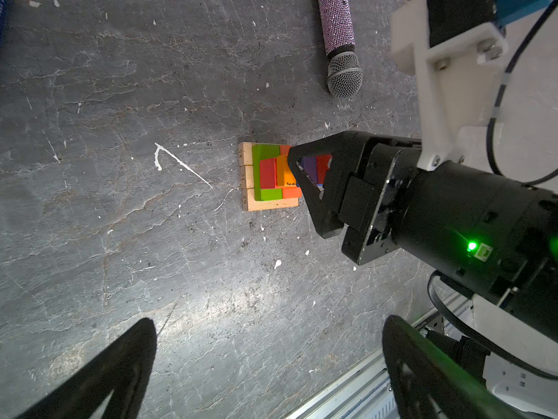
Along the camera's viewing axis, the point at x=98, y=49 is 19 centimeters out.
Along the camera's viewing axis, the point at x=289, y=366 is 33 centimeters out.
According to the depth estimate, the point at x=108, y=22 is 20 centimeters from the camera.
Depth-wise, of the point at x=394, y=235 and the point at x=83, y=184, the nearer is the point at x=394, y=235.
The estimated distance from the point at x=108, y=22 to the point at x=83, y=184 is 14 centimeters.
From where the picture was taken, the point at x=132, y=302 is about 22 centimeters away.
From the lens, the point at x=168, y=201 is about 23 centimeters away.
